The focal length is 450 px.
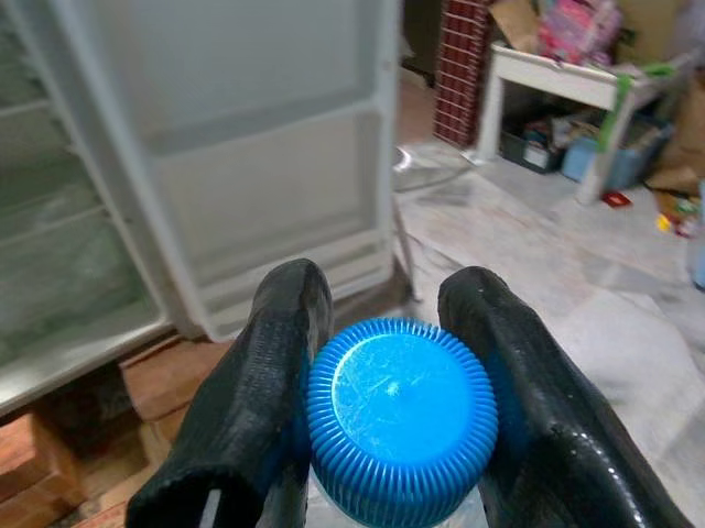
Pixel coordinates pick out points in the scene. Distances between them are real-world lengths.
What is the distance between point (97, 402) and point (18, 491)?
0.853 ft

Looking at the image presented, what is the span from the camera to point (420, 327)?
0.07 m

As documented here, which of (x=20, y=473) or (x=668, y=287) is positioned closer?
(x=20, y=473)

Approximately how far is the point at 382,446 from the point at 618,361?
1162 millimetres

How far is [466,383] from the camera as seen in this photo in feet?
0.22

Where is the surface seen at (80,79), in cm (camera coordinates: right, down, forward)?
(-32.4, -21.7, 53.1)

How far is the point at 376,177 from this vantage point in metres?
0.75

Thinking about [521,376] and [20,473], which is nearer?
[521,376]

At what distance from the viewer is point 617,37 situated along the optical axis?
129.3 cm

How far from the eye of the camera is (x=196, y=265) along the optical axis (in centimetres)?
66.6

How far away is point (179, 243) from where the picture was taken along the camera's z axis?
62.5 centimetres

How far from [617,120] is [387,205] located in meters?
0.91

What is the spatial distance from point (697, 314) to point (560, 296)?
0.33m

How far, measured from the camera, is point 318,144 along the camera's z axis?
67.2 cm

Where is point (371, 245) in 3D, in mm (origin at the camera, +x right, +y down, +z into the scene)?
(37, -26, 809)

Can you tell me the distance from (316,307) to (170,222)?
1.878ft

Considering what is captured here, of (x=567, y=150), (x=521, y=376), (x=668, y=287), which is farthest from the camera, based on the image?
(x=567, y=150)

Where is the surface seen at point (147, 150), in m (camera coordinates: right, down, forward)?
(-0.248, -0.134, 0.537)

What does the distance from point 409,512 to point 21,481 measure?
936 mm

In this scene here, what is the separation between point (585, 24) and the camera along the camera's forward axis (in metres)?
1.27

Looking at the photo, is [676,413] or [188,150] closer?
[188,150]

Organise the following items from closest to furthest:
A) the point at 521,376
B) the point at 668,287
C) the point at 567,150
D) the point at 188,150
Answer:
the point at 521,376 → the point at 188,150 → the point at 668,287 → the point at 567,150

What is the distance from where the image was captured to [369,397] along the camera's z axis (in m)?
0.07
